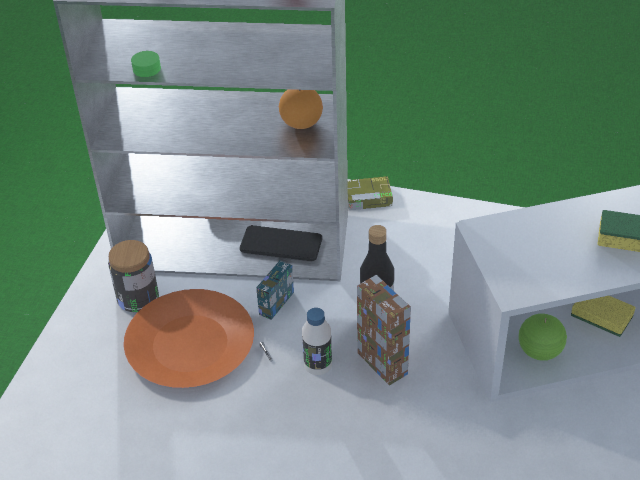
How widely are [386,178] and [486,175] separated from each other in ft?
4.35

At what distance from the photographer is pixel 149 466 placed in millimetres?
1699

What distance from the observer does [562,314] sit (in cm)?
189.2

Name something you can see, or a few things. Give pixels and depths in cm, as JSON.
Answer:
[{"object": "plate", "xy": [188, 338], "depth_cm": 189.0}, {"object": "bottle", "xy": [317, 343], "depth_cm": 176.7}]

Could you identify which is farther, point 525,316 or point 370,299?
point 525,316

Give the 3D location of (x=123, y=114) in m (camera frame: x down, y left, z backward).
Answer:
(-0.227, 0.355, -1.891)

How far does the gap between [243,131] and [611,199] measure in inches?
25.52

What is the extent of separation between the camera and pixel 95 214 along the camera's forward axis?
10.949 ft

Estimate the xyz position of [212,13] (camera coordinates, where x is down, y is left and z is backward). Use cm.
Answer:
(-90.6, 43.0, -418.9)

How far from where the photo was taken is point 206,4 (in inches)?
62.88

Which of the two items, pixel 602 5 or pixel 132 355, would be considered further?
pixel 602 5

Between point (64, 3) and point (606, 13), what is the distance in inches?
116.46

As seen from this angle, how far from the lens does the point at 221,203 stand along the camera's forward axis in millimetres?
1929

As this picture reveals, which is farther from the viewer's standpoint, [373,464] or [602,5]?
[602,5]

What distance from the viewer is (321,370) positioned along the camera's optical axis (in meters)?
1.82

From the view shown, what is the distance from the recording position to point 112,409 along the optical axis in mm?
1784

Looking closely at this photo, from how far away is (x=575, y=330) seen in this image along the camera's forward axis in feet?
6.11

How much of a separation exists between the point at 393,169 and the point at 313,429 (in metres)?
1.82
